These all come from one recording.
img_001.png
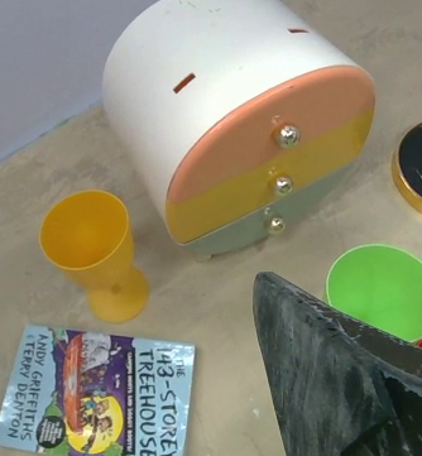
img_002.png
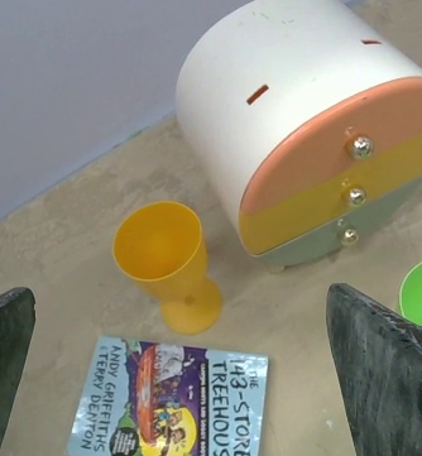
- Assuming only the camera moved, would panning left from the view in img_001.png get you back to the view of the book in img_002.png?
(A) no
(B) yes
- (B) yes
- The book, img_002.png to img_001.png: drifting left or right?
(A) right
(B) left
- (B) left
